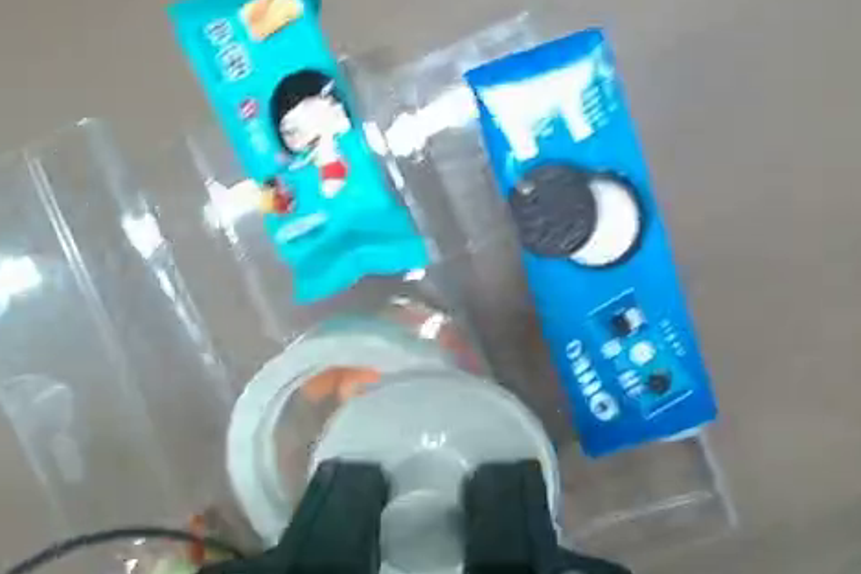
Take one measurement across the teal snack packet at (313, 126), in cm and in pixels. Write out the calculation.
Real size ≈ 4.6 cm
Edge pixels: (238, 156), (355, 110)
Size in the image = √((355 - 238)² + (156 - 110)²) = 126 px
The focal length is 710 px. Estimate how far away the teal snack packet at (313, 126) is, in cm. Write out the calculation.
Distance = focal length × real size / size in the image = 710 × 4.6 / 126 = 25.9 cm
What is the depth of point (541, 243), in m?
0.301
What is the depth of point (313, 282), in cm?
27.3
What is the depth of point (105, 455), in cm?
40.2
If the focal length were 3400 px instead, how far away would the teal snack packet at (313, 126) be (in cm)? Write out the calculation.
Distance = focal length × real size / size in the image = 3400 × 4.6 / 126 = 124.1 cm
